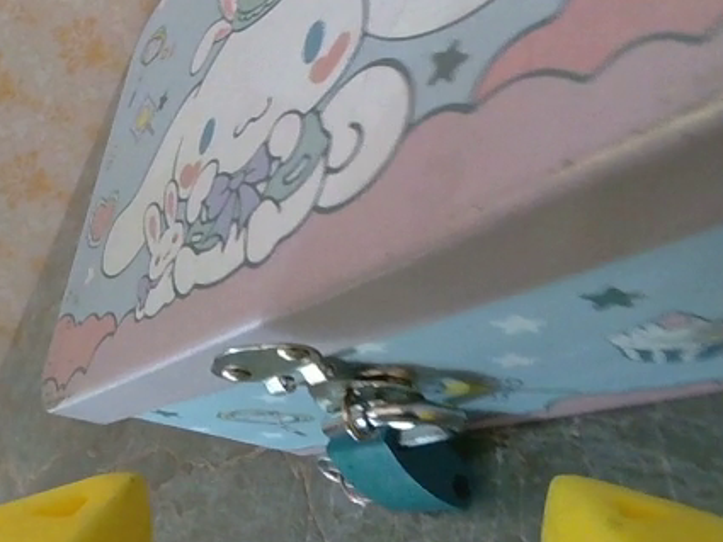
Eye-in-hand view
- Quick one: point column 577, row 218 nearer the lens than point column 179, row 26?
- Yes
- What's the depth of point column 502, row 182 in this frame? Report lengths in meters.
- 0.063 m
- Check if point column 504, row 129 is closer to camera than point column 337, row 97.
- Yes
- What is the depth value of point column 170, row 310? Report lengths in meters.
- 0.113 m
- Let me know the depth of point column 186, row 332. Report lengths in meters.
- 0.106 m
